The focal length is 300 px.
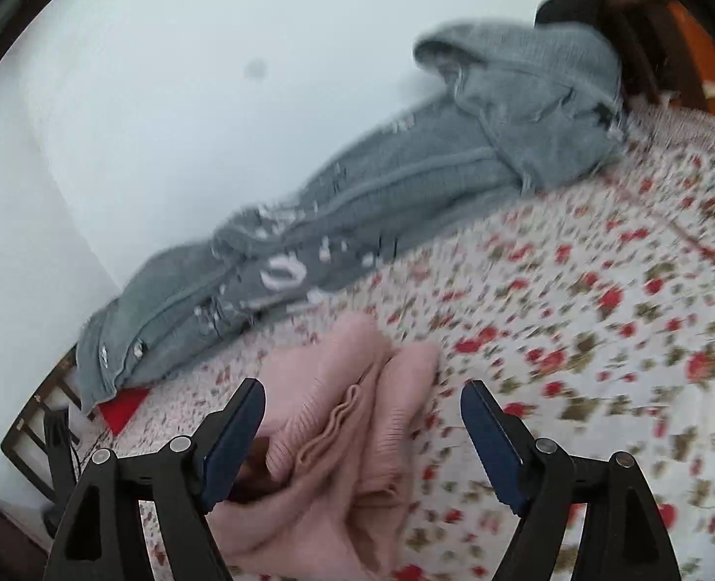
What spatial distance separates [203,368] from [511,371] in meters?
0.71

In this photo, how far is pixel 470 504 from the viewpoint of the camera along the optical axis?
12.8 centimetres

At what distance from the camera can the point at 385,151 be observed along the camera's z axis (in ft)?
1.71

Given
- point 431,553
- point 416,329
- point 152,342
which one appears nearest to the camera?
point 431,553

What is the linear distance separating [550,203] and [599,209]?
9.4 cm

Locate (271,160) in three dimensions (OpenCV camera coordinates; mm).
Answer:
(-252, -383, 809)

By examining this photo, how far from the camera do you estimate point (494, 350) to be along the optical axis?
0.22 m

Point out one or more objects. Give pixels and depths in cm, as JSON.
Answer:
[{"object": "pink ribbed knit garment", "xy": [337, 440], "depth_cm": 16.2}, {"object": "flowered bedsheet", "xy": [578, 322], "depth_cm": 18.8}]

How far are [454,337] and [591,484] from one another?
0.22 m

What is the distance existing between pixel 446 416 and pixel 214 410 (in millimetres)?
430

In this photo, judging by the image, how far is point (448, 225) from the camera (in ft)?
1.56

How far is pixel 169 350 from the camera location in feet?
2.24

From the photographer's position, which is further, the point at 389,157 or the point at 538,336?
the point at 389,157

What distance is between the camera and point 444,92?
0.65 m

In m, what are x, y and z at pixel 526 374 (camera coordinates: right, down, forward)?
(0.118, 0.058, 0.183)

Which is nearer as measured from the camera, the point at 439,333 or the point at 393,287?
the point at 439,333

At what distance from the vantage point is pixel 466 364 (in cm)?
22.8

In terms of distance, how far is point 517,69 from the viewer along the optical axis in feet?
1.11
